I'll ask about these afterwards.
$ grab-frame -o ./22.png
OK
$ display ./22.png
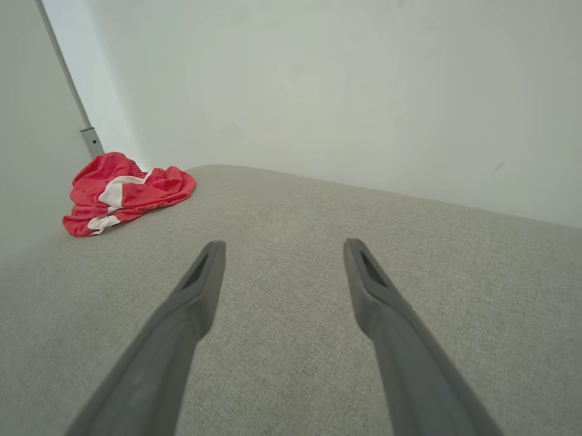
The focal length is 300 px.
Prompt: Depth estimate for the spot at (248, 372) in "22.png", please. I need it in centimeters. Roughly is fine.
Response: 20 cm

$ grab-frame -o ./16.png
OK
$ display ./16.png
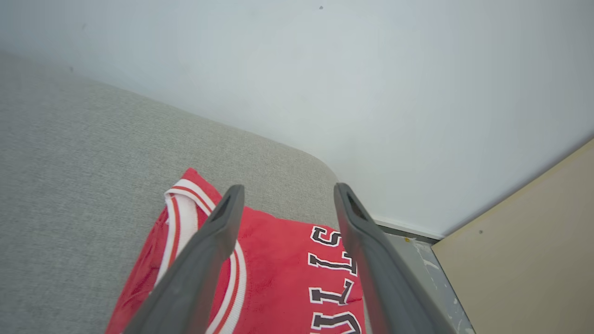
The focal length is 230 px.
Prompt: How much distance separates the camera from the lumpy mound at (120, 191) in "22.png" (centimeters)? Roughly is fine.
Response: 42 cm

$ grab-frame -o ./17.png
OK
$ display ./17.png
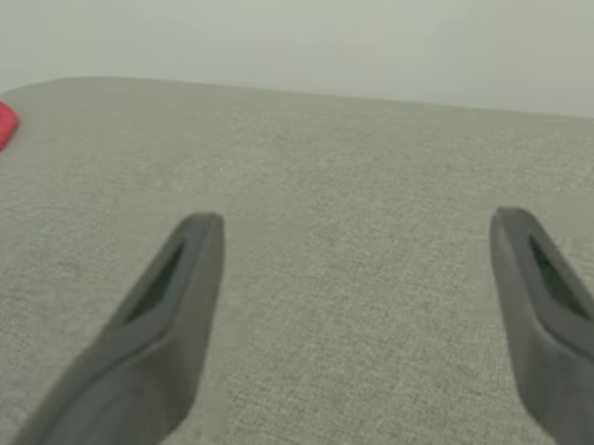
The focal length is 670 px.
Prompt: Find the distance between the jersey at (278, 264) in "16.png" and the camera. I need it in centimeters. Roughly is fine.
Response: 20 cm

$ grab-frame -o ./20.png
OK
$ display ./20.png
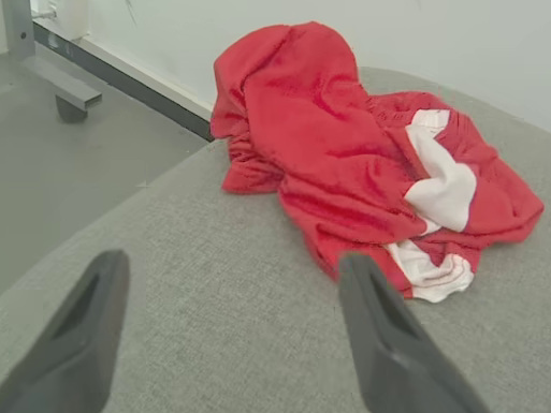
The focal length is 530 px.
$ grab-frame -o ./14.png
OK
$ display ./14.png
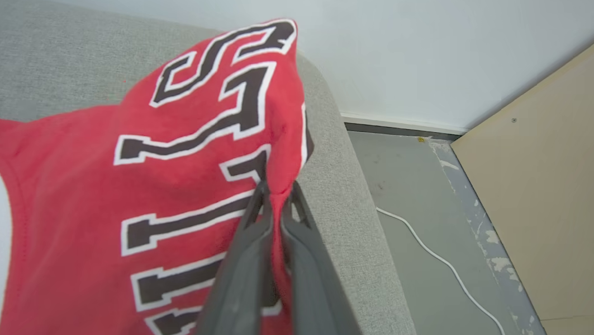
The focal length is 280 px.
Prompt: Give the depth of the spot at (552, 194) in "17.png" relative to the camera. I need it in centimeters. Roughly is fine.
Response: 32 cm

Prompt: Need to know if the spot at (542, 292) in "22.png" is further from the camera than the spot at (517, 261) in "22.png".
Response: No

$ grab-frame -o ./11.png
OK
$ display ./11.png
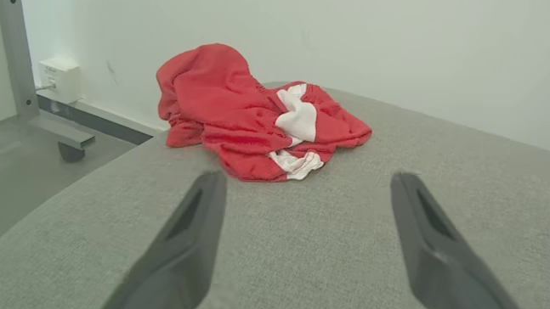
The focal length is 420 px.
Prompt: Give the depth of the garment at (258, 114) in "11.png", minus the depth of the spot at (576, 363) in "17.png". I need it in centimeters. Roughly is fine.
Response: 32 cm

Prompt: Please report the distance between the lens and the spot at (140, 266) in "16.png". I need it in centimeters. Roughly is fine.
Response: 16 cm

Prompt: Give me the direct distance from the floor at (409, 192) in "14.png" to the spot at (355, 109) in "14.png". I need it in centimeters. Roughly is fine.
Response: 26 cm

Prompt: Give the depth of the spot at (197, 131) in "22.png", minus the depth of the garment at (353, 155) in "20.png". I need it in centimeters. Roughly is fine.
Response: 56 cm

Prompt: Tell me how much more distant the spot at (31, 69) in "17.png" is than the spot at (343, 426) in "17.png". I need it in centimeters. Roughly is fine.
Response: 72 cm

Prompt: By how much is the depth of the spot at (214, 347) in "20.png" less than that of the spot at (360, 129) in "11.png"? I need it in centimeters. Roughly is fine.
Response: 19 cm

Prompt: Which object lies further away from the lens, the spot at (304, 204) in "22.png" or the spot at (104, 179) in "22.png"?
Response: The spot at (104, 179) in "22.png"

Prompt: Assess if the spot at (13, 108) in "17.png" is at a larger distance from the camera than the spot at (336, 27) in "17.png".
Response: No

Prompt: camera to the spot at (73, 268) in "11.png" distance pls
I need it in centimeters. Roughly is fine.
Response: 27 cm

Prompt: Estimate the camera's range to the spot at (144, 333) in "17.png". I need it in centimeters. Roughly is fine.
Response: 9 cm

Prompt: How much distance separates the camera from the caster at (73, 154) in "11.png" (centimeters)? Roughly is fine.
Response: 94 cm

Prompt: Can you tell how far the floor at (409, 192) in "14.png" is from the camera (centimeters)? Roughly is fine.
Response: 73 cm

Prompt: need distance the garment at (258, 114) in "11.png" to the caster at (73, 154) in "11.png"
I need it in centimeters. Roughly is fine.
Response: 70 cm

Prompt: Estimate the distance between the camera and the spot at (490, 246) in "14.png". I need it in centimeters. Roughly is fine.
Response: 73 cm

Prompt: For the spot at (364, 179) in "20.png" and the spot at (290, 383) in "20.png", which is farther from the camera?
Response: The spot at (364, 179) in "20.png"

